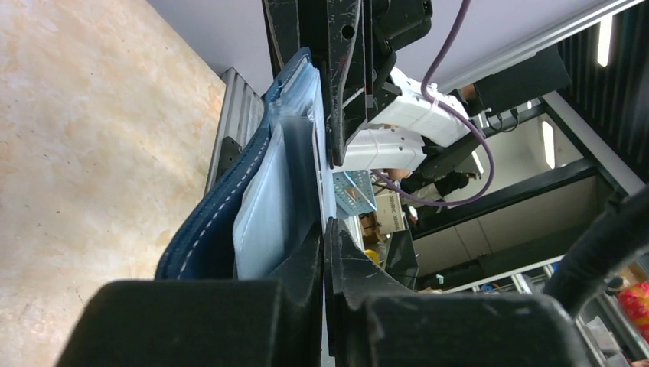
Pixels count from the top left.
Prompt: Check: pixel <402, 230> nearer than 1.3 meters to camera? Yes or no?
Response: No

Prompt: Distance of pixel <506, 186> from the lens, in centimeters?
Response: Around 433.9 centimeters

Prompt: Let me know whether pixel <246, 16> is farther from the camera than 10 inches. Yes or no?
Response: Yes

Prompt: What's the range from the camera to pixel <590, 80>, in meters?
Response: Around 3.809 meters

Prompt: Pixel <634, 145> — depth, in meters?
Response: Around 3.372 meters

